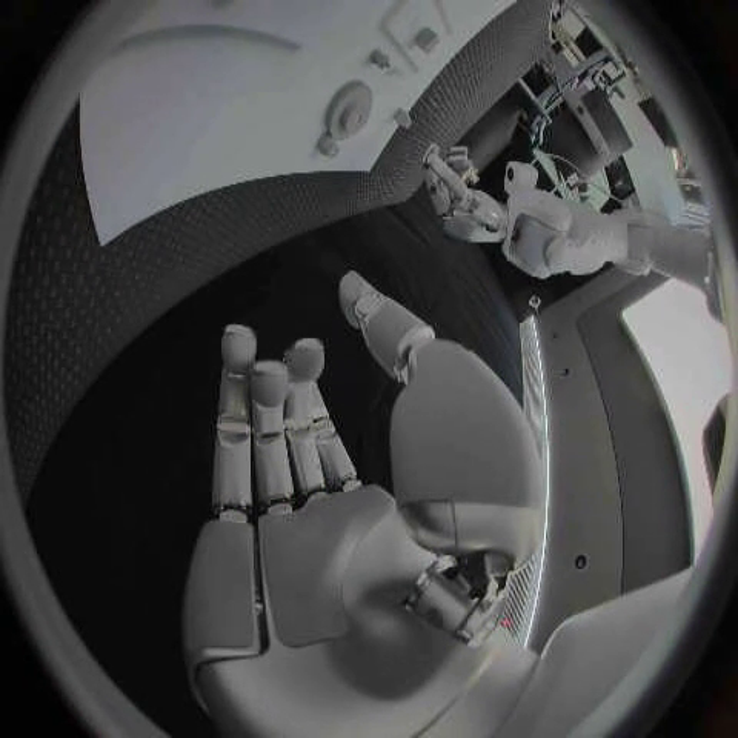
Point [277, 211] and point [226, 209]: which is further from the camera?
point [277, 211]
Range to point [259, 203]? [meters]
approx. 0.197 meters
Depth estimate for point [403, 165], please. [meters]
approx. 0.405 meters
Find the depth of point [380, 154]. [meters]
approx. 0.301 meters
